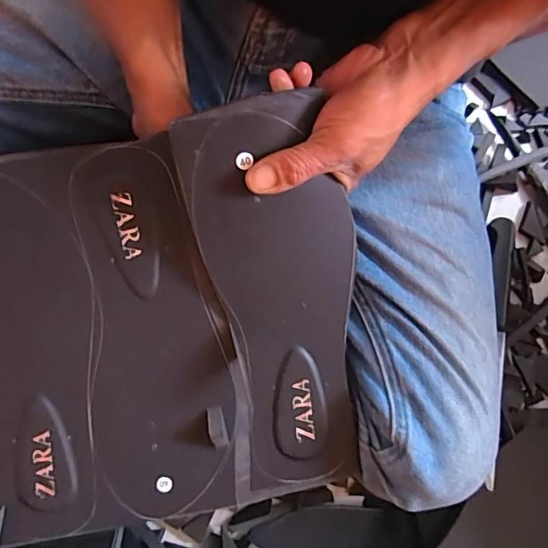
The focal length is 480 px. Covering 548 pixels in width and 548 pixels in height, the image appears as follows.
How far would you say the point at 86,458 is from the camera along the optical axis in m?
0.33

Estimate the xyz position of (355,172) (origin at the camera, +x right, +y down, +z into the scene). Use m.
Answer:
(0.051, -0.064, 0.301)

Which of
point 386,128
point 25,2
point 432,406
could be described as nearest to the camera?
point 386,128

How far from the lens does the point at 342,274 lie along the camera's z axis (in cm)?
31.8

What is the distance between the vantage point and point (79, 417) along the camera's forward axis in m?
0.33

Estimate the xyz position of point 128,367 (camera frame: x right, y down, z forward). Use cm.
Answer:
(-10.0, 6.4, 32.8)

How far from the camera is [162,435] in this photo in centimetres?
33.3

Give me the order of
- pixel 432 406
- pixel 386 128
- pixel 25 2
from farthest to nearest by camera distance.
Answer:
pixel 25 2, pixel 432 406, pixel 386 128

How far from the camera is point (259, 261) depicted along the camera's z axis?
0.32 m

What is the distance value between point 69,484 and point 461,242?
33.2cm

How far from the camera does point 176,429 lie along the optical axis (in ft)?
1.09

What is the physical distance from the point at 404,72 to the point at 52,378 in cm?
29.9

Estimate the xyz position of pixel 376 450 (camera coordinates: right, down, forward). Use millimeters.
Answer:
(70, 122, 330)

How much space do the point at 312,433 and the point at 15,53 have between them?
1.147 feet

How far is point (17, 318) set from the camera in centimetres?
32.1

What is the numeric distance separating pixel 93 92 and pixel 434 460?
0.37m

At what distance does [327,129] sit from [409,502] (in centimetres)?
25.3

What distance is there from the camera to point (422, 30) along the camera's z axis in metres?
0.29

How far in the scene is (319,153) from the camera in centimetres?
27.8

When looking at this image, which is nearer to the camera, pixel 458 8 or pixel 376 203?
pixel 458 8

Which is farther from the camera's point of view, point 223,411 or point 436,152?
point 436,152

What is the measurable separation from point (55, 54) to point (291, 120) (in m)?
0.21

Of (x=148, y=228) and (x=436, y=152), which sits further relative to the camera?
(x=436, y=152)
